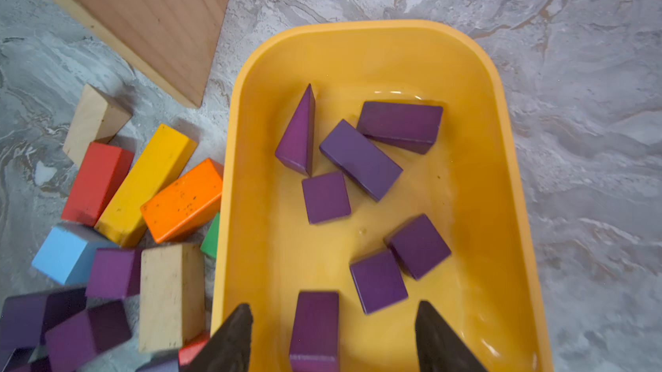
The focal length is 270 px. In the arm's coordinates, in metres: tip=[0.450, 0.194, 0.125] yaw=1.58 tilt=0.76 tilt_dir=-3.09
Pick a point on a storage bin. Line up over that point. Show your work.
Storage bin: pixel (262, 222)
Where the gripper would land: (336, 286)
Error right in the picture ≈ -0.052 m
Error up in the picture ≈ 0.040 m
Picture right, in the arm's axes = (cos(yaw), sin(yaw)) = (cos(1.58), sin(1.58)) = (-0.009, 1.000)
Picture up, in the arm's axes = (-sin(yaw), cos(yaw)) = (-1.000, -0.009)
Move = error right * picture right + error up * picture up = -0.052 * (-0.009, 1.000) + 0.040 * (-1.000, -0.009) = (-0.040, -0.052) m
New position = tip + move = (0.450, 0.194) + (-0.040, -0.052) = (0.410, 0.142) m
Length of the move = sqrt((-0.040)^2 + (-0.052)^2) = 0.066 m
Lined up already (within 0.02 m)? 0.066 >= 0.02, so no
